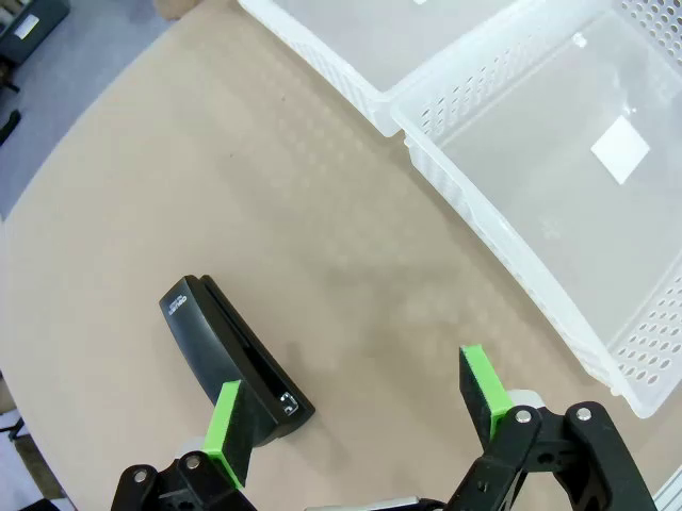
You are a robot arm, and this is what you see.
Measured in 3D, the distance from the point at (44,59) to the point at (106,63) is 51.1cm.
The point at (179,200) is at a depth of 26.2cm.
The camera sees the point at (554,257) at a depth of 23.2cm.
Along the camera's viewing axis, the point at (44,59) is 128.0cm out.
